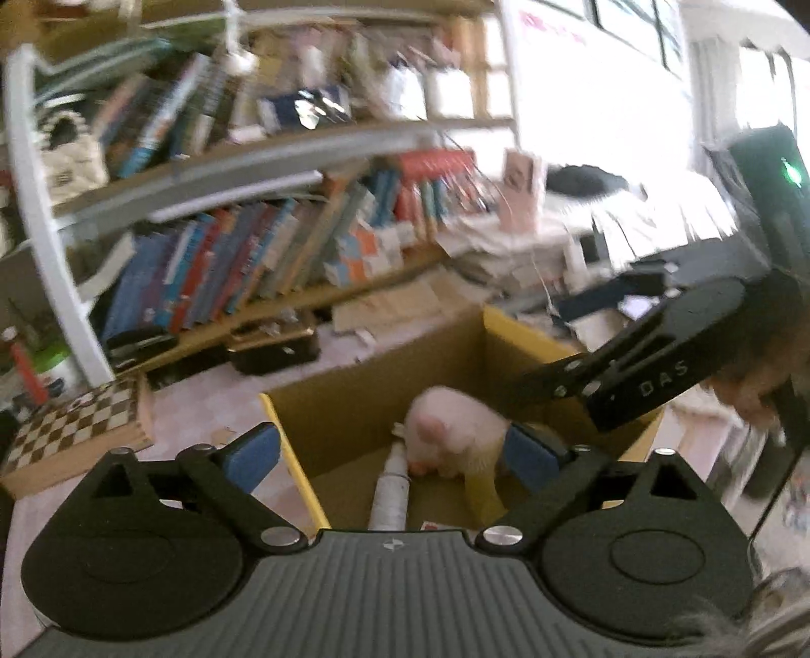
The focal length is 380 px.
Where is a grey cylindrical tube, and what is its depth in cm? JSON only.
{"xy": [392, 488], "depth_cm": 30.3}
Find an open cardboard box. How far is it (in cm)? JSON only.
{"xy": [354, 405], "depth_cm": 34.3}
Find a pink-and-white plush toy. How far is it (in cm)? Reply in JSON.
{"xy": [455, 430], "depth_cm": 30.4}
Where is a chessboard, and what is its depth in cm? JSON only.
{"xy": [76, 425], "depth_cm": 38.7}
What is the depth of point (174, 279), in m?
0.571
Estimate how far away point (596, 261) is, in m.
0.653
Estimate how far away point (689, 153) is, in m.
2.090
